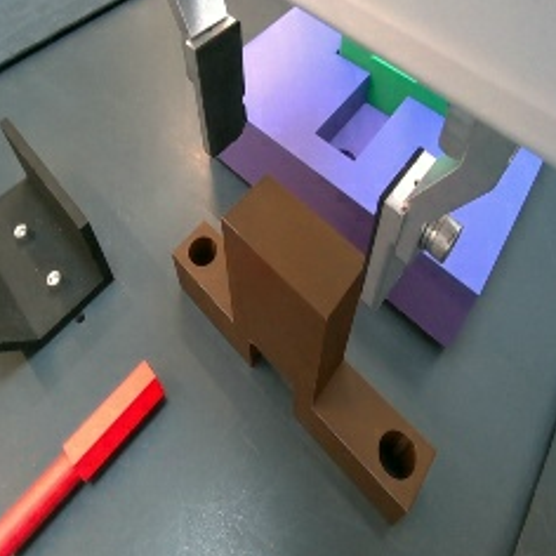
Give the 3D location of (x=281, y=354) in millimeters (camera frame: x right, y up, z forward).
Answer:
(2, -30, 192)

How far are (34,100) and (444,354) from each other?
41.6cm

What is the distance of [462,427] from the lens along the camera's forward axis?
0.741ft

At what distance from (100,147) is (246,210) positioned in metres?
0.234

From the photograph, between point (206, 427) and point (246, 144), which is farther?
point (246, 144)

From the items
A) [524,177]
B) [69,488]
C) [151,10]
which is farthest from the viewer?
[151,10]

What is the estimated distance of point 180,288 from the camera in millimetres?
268

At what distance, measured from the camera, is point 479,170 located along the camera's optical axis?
90 millimetres

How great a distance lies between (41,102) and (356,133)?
0.313 meters

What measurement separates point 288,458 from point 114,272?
0.538ft

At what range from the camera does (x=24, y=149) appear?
0.855 ft

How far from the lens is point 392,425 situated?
19.6cm

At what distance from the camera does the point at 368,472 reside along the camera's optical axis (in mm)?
186

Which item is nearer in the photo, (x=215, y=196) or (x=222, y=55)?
(x=222, y=55)

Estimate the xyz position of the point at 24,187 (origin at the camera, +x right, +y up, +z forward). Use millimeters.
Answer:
(-212, 57, 303)

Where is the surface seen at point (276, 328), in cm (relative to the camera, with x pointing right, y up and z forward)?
(-0.1, -1.9, 18.1)

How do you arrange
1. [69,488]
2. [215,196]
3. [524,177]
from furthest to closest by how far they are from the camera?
1. [215,196]
2. [524,177]
3. [69,488]

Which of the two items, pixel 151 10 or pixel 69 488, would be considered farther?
pixel 151 10

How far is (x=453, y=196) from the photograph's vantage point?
0.320 feet

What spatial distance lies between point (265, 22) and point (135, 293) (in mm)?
302

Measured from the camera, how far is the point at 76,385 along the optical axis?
9.25 inches

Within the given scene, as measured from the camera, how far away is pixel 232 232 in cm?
16.4

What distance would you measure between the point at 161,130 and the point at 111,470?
0.759 feet
